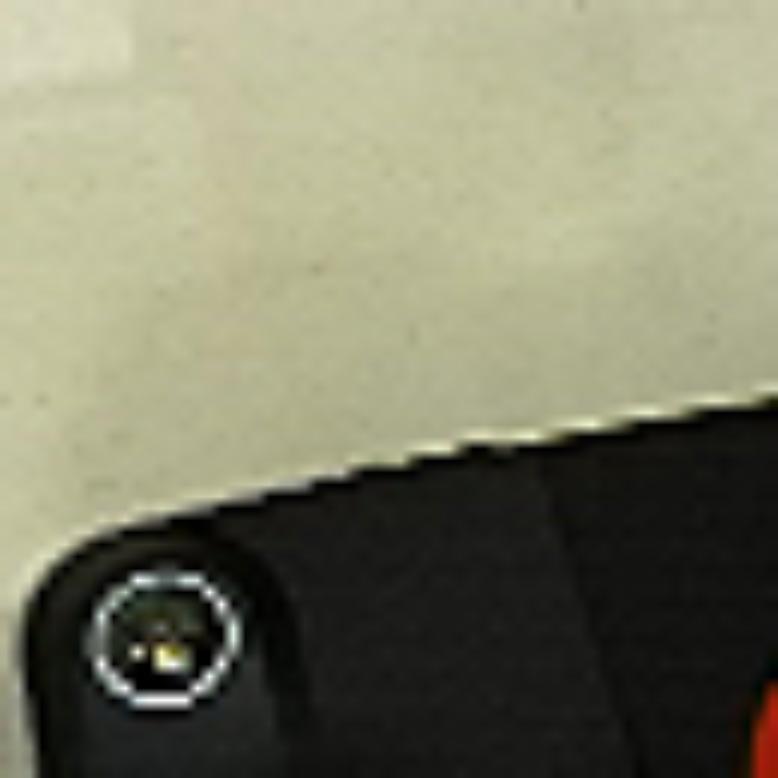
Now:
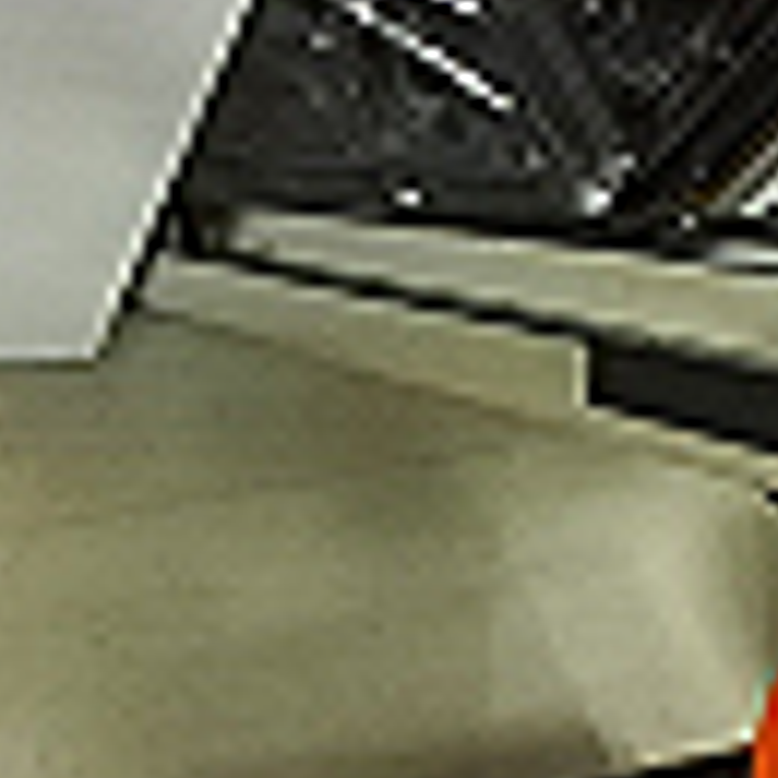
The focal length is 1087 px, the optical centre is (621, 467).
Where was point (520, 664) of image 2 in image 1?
[760, 281]
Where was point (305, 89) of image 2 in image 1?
out of view
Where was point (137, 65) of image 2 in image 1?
out of view
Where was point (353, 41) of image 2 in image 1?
out of view
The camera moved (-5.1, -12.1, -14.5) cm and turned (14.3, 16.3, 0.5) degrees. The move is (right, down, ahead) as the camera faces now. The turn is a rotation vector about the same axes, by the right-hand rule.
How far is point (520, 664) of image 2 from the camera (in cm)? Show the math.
Same point in image 1: (760, 281)
Lens distortion: small
Without the rotation = (760, 281) rotated by (-14.3, -16.3, -0.5) degrees = (447, 556)
Shift in y = 556 - 664 = -108 px
Pixels from centre = 556 - 467 = 89 px
Depth = (focal length * move down - pixels from centre * move ahead) / shift = (1087 * (-12.1) - 89 * (-14.5)) / (-108) = (-13152.7 - (-1290.5)) / (-108) = -11862.2 / (-108) = 109.8 cm
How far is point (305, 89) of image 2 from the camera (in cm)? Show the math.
Same point in image 1: out of view, so can't triangulate
Depth ≈ 110.5 cm
